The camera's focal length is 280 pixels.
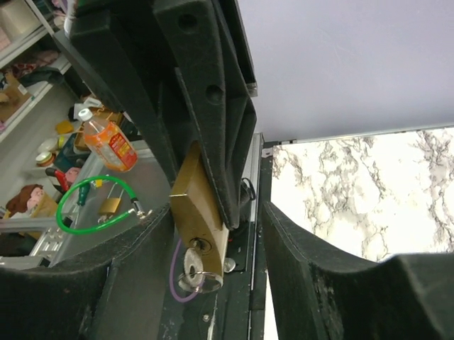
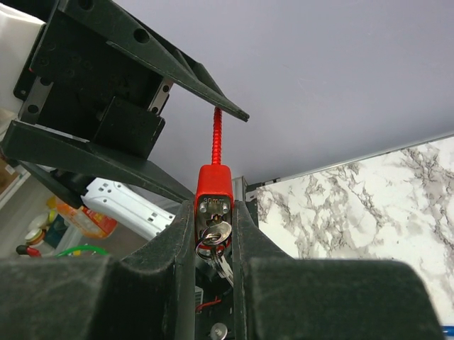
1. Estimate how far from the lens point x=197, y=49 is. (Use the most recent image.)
0.536 meters.
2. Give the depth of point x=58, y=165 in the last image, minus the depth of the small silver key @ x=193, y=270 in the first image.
0.026 meters.
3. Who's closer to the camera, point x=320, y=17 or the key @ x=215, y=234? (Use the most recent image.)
The key @ x=215, y=234.
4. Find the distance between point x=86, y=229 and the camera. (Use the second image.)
0.731 meters.
